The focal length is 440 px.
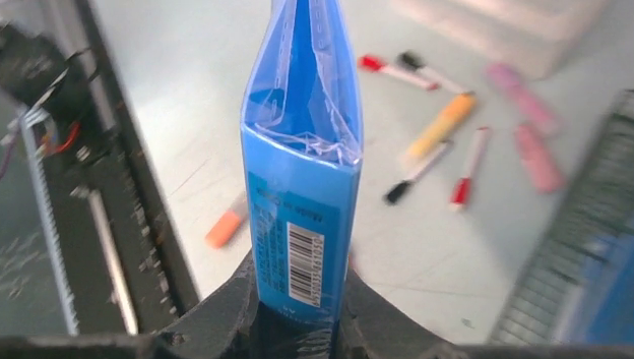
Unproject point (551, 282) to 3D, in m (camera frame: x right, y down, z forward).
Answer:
(0.243, 0.107, 0.455)

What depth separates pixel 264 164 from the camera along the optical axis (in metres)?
0.066

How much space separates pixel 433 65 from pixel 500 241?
0.246m

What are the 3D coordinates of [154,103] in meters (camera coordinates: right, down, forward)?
(-0.235, -0.110, 0.633)

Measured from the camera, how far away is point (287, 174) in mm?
65

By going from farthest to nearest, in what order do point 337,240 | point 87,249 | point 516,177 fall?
point 87,249 → point 516,177 → point 337,240

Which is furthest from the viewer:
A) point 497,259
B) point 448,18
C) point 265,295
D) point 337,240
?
point 448,18

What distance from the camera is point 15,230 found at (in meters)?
0.573

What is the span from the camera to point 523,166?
0.512m

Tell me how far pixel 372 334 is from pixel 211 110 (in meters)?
0.571

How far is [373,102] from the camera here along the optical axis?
0.577 meters

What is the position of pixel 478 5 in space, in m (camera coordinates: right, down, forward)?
(0.187, -0.202, 0.526)

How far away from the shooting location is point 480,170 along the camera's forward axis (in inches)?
20.38

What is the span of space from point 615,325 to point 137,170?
54.9 cm

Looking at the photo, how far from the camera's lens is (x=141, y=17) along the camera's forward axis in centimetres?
70.7

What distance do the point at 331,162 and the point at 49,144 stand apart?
681 mm

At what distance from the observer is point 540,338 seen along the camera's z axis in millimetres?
435

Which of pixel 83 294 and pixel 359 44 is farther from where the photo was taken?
pixel 359 44

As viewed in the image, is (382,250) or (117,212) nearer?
(382,250)

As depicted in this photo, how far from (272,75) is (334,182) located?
0.066 feet

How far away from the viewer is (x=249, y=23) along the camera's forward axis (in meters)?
0.665

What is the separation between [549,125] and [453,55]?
15.1 cm
